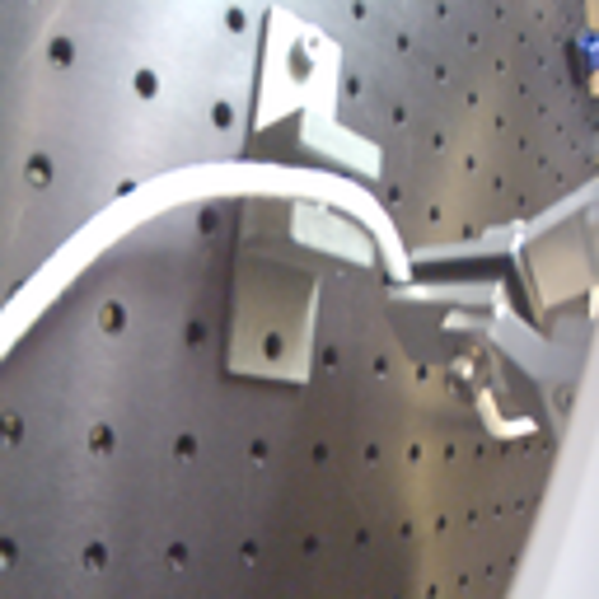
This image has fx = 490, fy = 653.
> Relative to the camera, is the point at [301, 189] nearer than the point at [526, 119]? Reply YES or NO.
YES
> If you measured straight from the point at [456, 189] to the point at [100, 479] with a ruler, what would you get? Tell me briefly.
16.7 centimetres
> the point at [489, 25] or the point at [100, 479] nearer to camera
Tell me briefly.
The point at [100, 479] is closer to the camera.
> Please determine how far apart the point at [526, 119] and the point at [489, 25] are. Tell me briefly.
~4.7 centimetres
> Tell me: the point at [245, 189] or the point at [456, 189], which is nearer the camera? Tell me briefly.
Should be the point at [245, 189].
